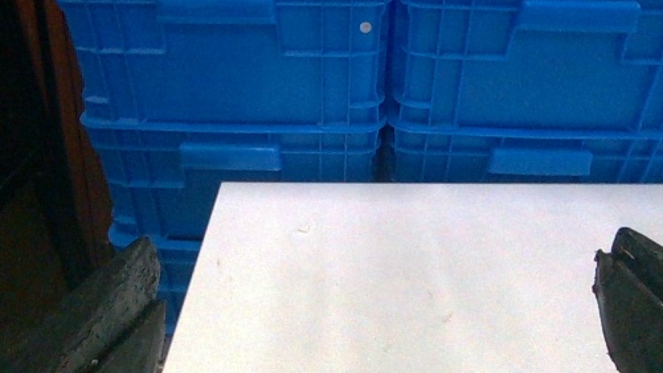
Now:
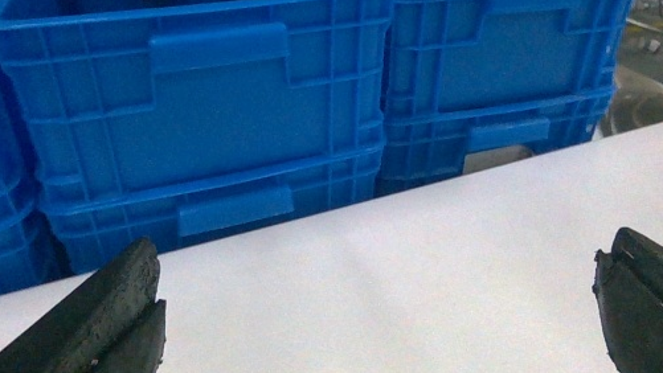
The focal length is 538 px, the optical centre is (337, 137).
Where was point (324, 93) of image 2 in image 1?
[650, 73]
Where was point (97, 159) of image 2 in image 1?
[446, 93]
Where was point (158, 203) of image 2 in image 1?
[479, 140]
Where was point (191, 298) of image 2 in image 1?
[502, 221]
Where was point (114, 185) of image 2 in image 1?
[451, 118]
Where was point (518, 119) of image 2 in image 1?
out of view
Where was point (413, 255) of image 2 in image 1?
out of view
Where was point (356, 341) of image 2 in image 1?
hidden
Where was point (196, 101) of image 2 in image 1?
[539, 59]
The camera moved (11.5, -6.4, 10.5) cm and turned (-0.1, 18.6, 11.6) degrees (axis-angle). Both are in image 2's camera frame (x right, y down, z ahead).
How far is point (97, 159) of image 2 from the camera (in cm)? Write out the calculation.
Same point in image 1: (446, 93)
Lens distortion: small
Corrected for the turn = (446, 93) rotated by (0.1, -18.6, -11.6) degrees = (260, 89)
Shift in x = 260 − 97 = 163 px
Pixels from centre = 260 − 337 = -77 px
Depth = (focal length × move right − pixels from centre × move ahead) ÷ shift = (538 × 11.5 − (-77) × 10.5) ÷ 163 = (6187 − (-808.5)) ÷ 163 = 6995.5 ÷ 163 = 42.9 cm
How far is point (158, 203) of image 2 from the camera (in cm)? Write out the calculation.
Same point in image 1: (479, 140)
Lens distortion: small
Corrected for the turn = (479, 140) rotated by (0.1, -18.6, -11.6) degrees = (300, 129)
Shift in x = 300 − 158 = 142 px
Pixels from centre = 300 − 337 = -37 px
Depth = (focal length × move right − pixels from centre × move ahead) ÷ shift = (538 × 11.5 − (-37) × 10.5) ÷ 142 = (6187 − (-388.5)) ÷ 142 = 6575.5 ÷ 142 = 46.3 cm
